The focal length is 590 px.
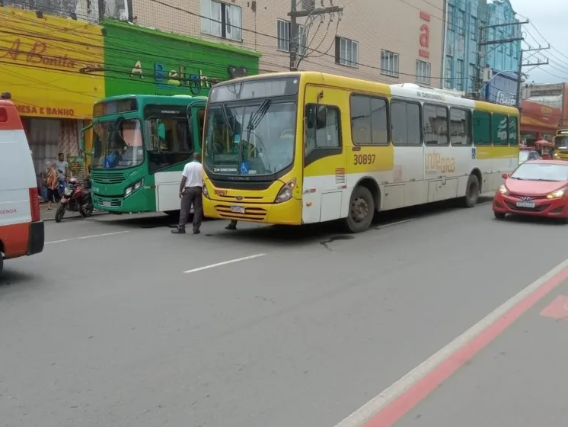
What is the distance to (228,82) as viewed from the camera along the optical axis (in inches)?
451

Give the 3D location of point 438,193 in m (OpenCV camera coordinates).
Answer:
(3.99, -0.52, 15.33)

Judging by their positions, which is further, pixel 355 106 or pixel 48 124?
pixel 48 124

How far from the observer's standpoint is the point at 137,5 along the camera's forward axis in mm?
20800

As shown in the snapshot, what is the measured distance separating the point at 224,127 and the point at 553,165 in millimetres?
8472

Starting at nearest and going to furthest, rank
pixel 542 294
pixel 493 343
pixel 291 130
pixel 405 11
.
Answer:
1. pixel 493 343
2. pixel 542 294
3. pixel 291 130
4. pixel 405 11

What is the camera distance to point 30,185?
25.3ft

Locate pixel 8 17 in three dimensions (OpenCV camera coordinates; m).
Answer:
(-8.08, -5.73, 17.12)

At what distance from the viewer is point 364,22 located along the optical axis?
1288 inches

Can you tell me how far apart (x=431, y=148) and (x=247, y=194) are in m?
6.01

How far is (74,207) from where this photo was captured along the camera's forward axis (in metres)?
16.0

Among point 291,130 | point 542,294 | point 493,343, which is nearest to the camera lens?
point 493,343

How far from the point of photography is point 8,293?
7.16 meters

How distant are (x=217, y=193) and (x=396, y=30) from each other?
27.9m

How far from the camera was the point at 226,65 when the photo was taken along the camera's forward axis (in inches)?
960

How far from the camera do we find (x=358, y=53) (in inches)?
1281

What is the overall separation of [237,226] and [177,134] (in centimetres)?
278

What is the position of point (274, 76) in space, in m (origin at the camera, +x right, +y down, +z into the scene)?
(-0.18, -2.49, 10.78)

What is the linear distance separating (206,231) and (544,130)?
5295 centimetres

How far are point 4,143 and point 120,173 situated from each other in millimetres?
6186

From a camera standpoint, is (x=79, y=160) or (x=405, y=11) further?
(x=405, y=11)

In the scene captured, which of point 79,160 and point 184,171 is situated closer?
point 184,171

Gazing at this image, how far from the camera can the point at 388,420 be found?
3897 mm
